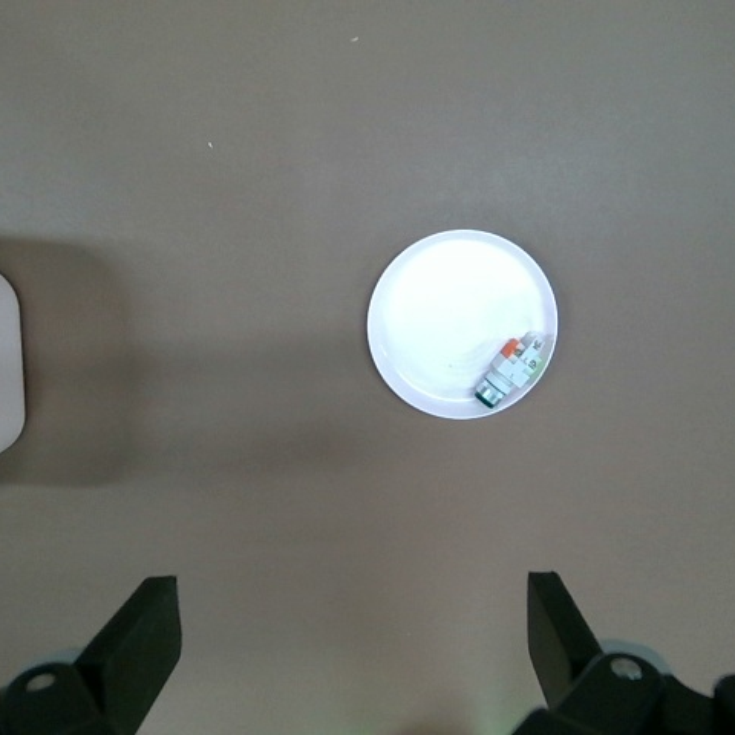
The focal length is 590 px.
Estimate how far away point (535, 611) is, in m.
0.142
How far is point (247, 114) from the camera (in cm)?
55.9
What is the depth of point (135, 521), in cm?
63.6
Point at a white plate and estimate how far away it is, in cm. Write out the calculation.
Pixel: (461, 291)
Edges: (425, 410), (497, 236)
Size in the image = sqrt((497 - 425)^2 + (410 - 236)^2) = 188 px
Physical size ≈ 18.4 cm
Depth = focal length * physical size / size in the image = 590 * 18.4 / 188 = 57.7 cm
